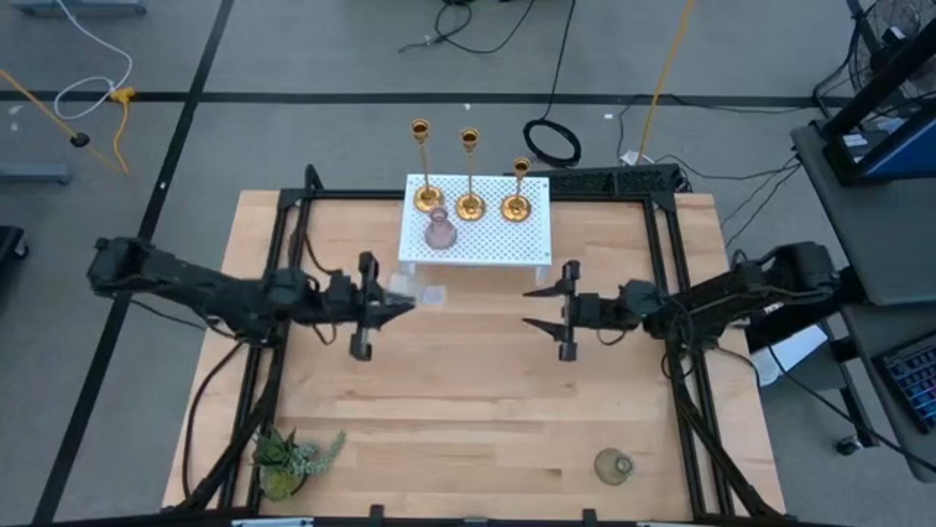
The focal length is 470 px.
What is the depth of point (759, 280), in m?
0.698
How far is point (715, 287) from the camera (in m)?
0.749
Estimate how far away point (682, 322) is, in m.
0.827
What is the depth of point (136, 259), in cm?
75.2
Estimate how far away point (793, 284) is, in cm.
69.9
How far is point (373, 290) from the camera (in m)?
0.764
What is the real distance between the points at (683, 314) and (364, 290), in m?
0.545
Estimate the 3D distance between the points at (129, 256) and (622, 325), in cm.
83.3
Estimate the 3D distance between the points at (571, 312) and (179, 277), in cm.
64.7
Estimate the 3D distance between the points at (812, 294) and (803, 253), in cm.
6.2
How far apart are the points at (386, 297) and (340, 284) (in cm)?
8.6
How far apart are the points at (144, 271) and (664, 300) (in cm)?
82.2
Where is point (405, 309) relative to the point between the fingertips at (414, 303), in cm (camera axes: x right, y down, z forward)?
-1.4, 0.9, -0.5
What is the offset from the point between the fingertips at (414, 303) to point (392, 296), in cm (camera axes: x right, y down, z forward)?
-3.6, -1.2, -0.1
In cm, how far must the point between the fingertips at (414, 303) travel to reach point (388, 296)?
4.5
